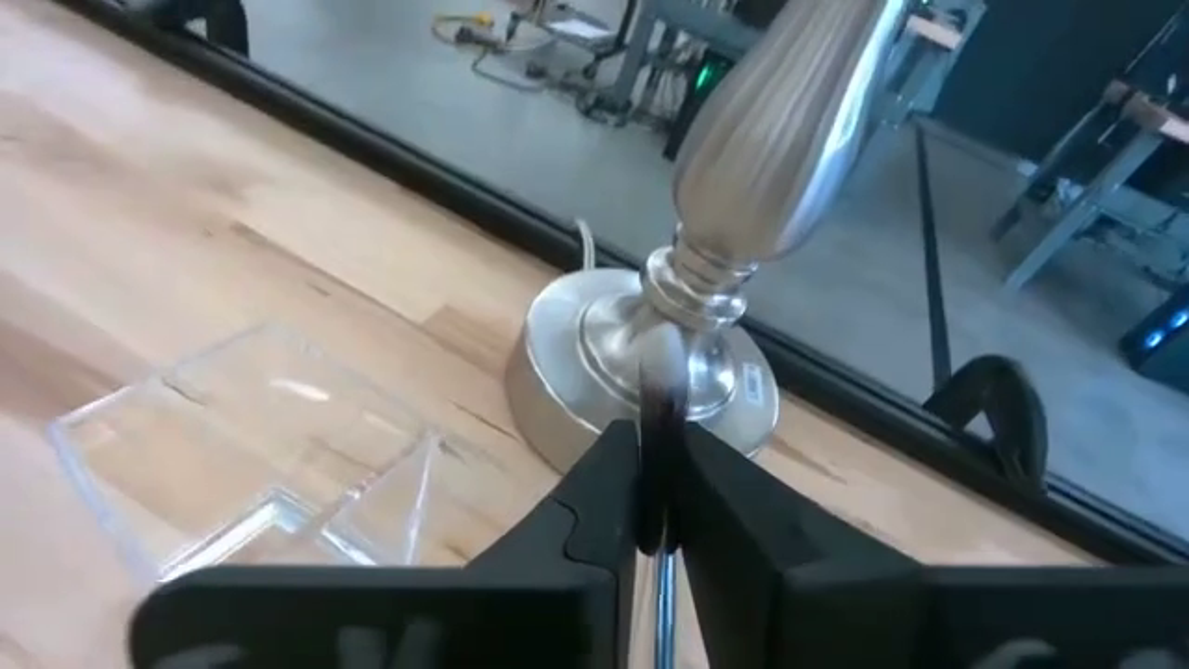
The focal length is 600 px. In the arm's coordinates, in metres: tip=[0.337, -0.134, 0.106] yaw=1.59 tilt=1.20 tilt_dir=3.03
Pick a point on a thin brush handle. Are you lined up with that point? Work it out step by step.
Thin brush handle: at (654, 432)
Spot straight below the gripper: (653, 437)
Gap right in the picture ≈ -0.004 m
Gap up in the picture ≈ -0.007 m
Picture right, in the arm's axes = (cos(yaw), sin(yaw)) = (cos(1.59), sin(1.59)) = (-0.019, 1.000)
Picture up, in the arm's axes = (-sin(yaw), cos(yaw)) = (-1.000, -0.019)
Move = gap right · picture right + gap up · picture up = -0.004 · (-0.019, 1.000) + (-0.007) · (-1.000, -0.019) = (0.007, -0.004) m
New position = tip + move = (0.337, -0.134) + (0.007, -0.004) = (0.344, -0.138) m
Length of the move = √(0.007² + (-0.004)²) = 0.008 m
Lined up (within 0.02 m)? 0.008 < 0.02, so yes
